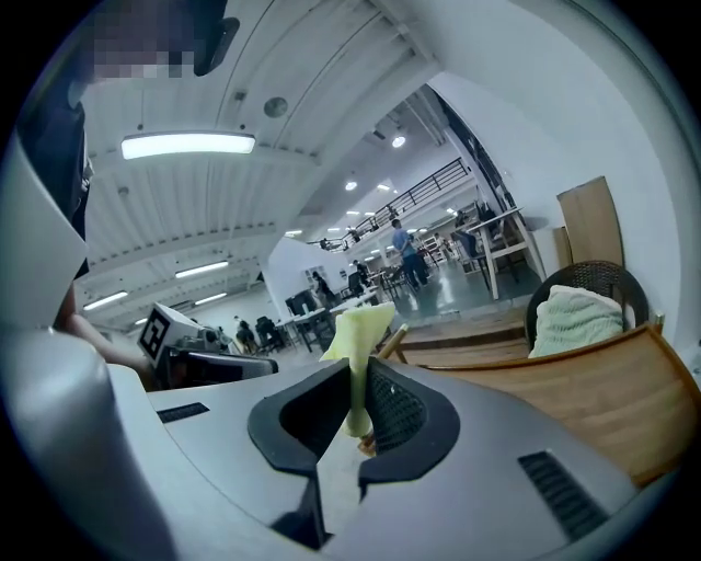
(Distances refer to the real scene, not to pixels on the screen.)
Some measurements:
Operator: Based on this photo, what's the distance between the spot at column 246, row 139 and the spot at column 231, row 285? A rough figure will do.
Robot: Approximately 4.8 m
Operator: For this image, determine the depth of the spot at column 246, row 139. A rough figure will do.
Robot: Approximately 1.0 m
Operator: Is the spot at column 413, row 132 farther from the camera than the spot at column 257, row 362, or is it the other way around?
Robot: The spot at column 413, row 132
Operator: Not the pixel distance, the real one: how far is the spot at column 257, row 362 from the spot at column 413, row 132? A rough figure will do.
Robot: Approximately 7.0 m
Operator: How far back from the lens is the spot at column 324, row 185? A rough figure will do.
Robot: Approximately 5.0 m
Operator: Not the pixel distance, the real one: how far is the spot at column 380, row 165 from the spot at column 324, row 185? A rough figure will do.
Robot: Approximately 2.0 m
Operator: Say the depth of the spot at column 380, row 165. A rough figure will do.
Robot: Approximately 5.0 m
